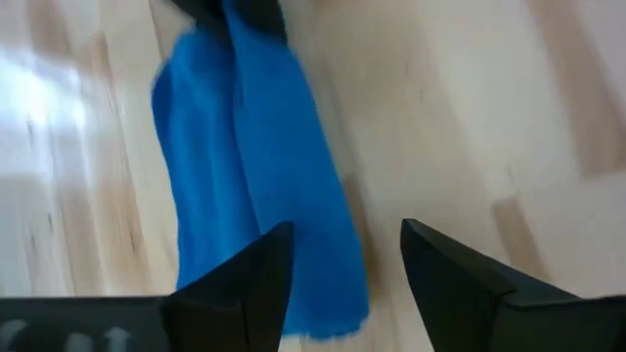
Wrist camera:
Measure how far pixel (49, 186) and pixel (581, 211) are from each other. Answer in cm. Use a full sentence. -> Measured point to point, pixel (49, 186) and pixel (581, 211) are 30 cm apart.
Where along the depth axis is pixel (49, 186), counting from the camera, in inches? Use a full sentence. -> Along the camera's viewing axis, pixel (49, 186) is 9 in out.
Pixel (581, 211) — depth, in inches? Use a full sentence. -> Looking through the camera, pixel (581, 211) is about 4 in away.
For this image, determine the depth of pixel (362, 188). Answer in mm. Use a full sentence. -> Seen from the camera, pixel (362, 188) lies at a depth of 128 mm.
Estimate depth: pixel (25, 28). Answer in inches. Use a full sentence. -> Relative to the camera, pixel (25, 28) sits at a depth of 10 in.
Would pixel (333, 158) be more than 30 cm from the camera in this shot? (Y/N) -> N.
